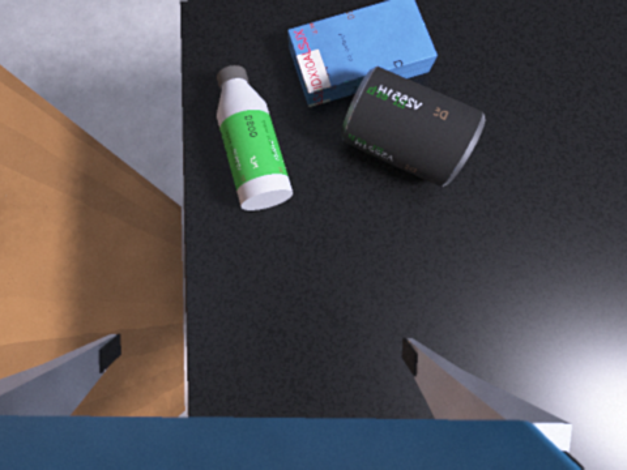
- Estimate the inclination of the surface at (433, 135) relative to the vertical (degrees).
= 64
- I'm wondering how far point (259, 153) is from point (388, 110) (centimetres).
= 12
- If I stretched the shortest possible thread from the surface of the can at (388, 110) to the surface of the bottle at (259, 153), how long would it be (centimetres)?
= 6
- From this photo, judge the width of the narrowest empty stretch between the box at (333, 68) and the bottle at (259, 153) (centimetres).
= 4
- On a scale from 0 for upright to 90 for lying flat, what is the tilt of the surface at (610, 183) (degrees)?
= 90
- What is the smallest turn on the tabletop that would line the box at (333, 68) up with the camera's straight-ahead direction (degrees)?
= 71
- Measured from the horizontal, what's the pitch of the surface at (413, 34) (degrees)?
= 0
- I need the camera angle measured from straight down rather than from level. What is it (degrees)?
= 11
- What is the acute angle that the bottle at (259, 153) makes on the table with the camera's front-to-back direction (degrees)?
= 19
